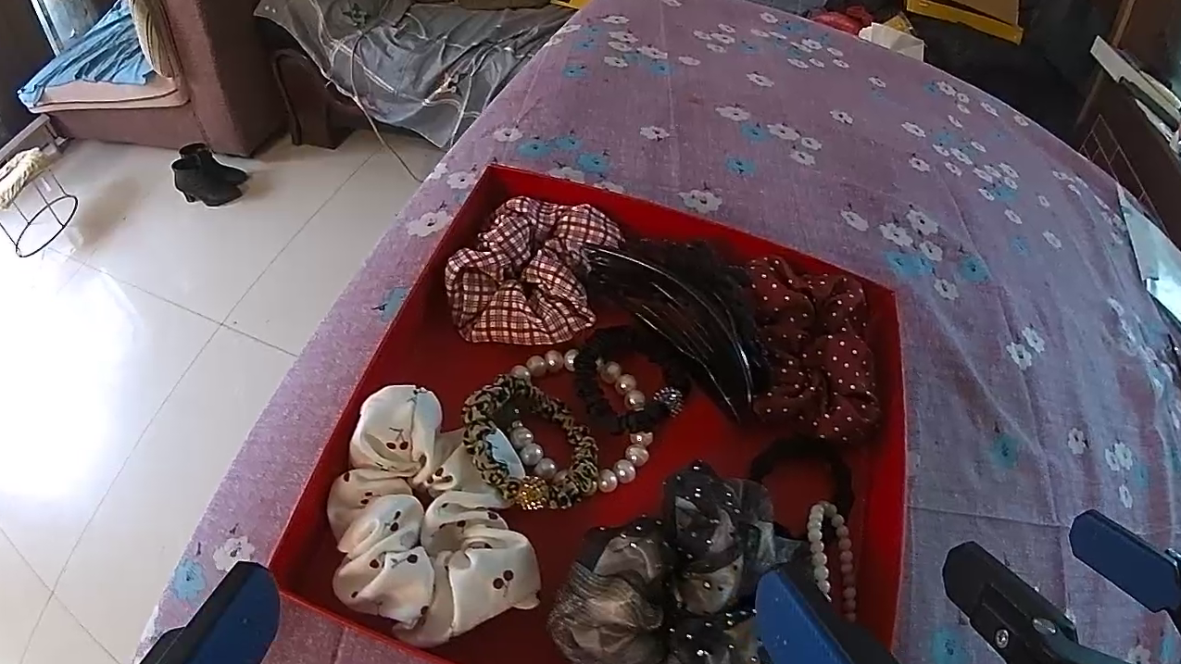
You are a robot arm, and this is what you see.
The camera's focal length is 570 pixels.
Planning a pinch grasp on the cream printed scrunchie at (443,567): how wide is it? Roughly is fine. 7 cm.
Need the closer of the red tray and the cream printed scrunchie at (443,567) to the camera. The cream printed scrunchie.
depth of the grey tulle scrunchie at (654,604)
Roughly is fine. 18 cm.
